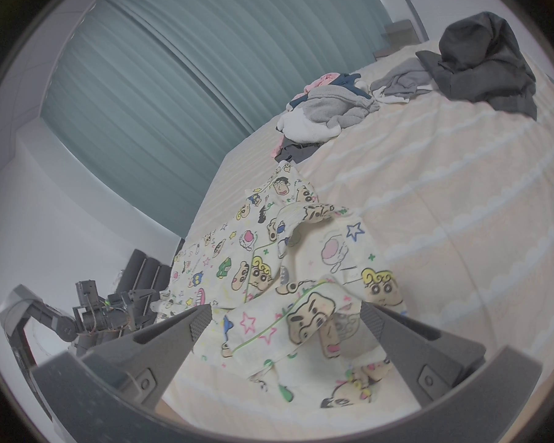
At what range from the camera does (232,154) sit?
3.512ft

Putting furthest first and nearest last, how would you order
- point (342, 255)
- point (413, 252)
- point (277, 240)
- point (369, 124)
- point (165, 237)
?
1. point (165, 237)
2. point (369, 124)
3. point (277, 240)
4. point (342, 255)
5. point (413, 252)

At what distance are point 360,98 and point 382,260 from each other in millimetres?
412

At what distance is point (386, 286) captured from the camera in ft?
0.401

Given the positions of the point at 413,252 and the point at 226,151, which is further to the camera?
the point at 226,151

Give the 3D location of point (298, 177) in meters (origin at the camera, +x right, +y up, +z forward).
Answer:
(0.041, 0.085, 0.299)

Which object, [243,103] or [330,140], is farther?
[243,103]

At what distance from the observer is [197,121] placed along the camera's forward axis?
1161 mm

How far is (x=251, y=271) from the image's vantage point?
0.220 m

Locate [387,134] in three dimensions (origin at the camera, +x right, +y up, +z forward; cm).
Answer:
(21.5, 17.4, 24.9)

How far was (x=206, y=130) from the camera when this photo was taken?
4.025 ft

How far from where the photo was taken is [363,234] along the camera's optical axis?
169mm

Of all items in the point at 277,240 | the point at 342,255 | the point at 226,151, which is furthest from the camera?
the point at 226,151

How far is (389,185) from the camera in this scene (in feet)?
0.626

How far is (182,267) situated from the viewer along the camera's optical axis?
466 millimetres

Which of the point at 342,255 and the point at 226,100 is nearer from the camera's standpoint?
the point at 342,255

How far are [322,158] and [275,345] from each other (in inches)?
13.13

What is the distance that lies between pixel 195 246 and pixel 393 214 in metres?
0.513

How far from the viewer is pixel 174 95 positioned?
965 millimetres

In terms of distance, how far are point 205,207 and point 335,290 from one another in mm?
693

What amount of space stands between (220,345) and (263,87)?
150.5 cm

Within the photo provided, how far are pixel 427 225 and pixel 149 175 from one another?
205.0 centimetres

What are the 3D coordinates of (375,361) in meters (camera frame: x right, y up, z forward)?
(0.075, -0.107, 0.083)
